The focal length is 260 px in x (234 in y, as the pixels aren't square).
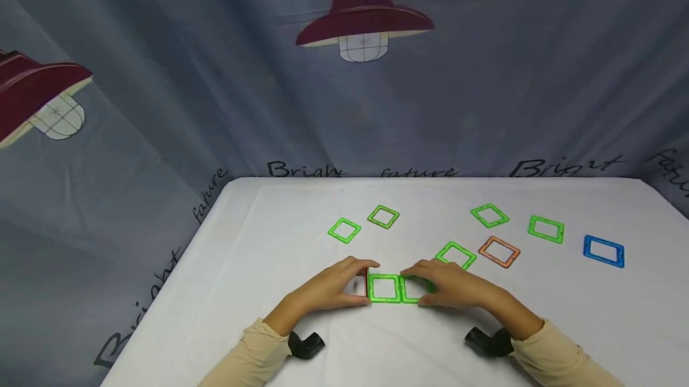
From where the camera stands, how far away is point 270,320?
375 millimetres

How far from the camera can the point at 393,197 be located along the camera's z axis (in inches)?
23.84

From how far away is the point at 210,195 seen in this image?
0.67 metres

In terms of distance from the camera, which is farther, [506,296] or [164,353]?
[164,353]

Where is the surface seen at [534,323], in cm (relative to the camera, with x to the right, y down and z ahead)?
(23.7, 17.3, 30.5)

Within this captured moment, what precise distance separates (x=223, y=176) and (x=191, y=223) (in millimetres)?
181

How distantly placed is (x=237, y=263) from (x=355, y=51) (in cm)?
48.6

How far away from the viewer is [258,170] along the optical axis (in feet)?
2.29

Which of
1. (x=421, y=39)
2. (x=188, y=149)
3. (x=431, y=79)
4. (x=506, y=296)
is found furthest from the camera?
(x=188, y=149)

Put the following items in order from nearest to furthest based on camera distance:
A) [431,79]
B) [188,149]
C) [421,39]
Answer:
1. [421,39]
2. [431,79]
3. [188,149]

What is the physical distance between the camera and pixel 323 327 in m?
0.42

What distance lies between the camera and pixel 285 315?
374 mm

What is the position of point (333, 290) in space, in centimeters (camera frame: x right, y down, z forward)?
(-0.5, 16.7, 39.8)

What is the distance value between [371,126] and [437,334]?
425 millimetres

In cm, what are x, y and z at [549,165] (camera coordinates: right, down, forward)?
(48.7, -7.2, 58.4)

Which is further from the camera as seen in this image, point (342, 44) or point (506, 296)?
point (342, 44)

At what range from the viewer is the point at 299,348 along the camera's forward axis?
36.9 cm

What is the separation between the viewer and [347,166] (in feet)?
2.09

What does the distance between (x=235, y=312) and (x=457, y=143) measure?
22.64 inches

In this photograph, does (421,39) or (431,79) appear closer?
(421,39)

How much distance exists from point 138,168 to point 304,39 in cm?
37.9

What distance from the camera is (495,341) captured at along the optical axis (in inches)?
13.89

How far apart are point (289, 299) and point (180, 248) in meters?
0.32
